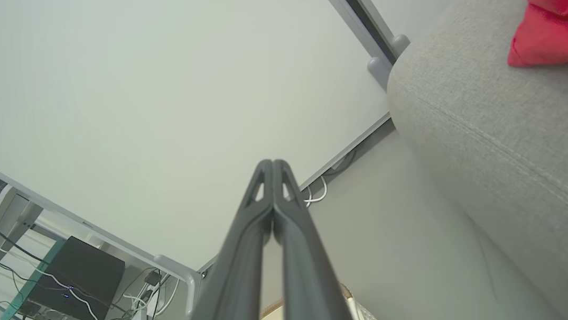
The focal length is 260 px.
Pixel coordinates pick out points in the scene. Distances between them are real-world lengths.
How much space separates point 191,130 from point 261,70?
9.94 inches

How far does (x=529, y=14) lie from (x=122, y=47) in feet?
2.294

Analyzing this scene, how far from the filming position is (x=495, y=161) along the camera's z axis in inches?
8.65

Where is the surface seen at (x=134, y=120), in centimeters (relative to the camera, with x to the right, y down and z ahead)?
(-39.6, -10.5, 66.3)

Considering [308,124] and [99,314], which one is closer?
[308,124]

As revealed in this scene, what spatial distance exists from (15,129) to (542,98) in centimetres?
101.1

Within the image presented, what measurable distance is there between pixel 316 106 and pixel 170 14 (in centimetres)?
42.0

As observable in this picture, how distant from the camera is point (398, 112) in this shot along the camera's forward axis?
1.273ft

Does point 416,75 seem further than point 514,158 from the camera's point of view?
Yes

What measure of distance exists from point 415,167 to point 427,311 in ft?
1.102

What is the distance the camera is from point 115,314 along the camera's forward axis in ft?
5.013

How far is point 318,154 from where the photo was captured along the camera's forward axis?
2.603ft

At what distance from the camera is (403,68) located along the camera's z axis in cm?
37.8

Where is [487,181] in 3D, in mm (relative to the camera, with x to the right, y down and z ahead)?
(183, 19, 233)

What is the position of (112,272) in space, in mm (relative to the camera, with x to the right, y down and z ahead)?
(-1282, 844, 1864)

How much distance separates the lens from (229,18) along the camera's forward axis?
576 millimetres

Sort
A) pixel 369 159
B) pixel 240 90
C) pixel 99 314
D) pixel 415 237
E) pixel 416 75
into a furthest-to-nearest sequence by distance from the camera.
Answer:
pixel 99 314 > pixel 369 159 > pixel 240 90 > pixel 415 237 > pixel 416 75

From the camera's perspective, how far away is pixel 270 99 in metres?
0.687

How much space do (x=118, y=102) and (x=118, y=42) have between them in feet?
0.487

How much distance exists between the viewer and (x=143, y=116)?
662mm

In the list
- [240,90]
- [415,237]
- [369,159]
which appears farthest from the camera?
[369,159]

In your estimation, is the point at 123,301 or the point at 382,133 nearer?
the point at 382,133

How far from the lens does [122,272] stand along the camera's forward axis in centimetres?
189.7
